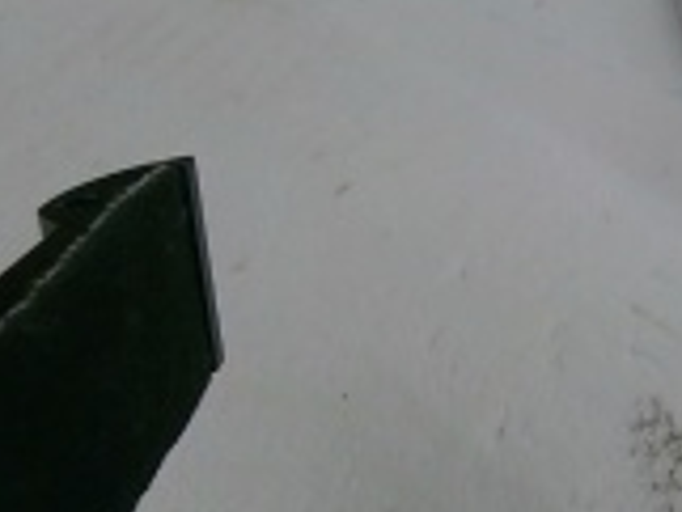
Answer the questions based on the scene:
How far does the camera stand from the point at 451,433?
0.204m

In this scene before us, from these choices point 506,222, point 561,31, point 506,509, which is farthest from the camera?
point 561,31

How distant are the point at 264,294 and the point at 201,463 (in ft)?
0.139

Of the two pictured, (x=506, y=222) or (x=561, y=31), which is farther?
(x=561, y=31)

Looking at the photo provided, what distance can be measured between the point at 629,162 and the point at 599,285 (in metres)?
0.039

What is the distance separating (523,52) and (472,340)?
9.5 cm

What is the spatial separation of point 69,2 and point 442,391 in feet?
0.623

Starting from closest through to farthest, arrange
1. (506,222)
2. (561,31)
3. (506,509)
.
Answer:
(506,509) < (506,222) < (561,31)

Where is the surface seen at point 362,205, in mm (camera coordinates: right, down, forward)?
(6, -13, 245)

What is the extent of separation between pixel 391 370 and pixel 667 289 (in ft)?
0.220

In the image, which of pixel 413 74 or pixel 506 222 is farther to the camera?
pixel 413 74

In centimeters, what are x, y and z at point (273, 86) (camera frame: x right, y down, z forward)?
(-1.9, -5.0, 27.6)

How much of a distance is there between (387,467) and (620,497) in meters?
0.049

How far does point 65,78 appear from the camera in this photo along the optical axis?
296mm

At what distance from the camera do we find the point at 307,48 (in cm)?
28.3

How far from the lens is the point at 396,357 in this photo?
21.8 cm

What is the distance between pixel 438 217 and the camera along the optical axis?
23.7 cm

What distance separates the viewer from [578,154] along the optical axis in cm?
23.9

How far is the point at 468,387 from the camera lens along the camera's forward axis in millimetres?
209

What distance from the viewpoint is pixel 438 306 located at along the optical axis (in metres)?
0.223

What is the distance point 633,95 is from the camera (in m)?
0.246

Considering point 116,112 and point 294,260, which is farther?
point 116,112

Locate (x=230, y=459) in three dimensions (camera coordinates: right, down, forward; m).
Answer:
(-0.022, 0.043, 0.214)
